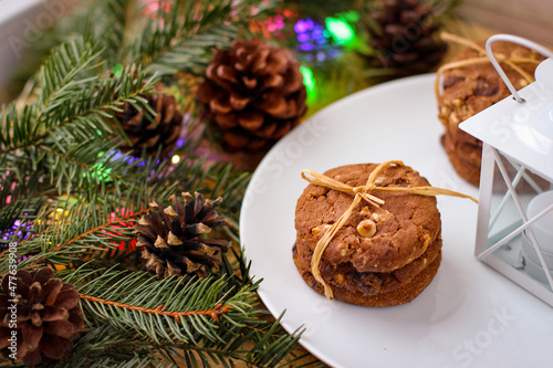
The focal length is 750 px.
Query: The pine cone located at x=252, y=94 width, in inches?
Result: 2.4
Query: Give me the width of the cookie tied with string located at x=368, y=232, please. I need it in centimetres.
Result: 6.7
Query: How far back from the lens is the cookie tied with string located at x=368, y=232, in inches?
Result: 13.6
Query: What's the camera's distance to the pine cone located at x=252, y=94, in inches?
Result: 16.7
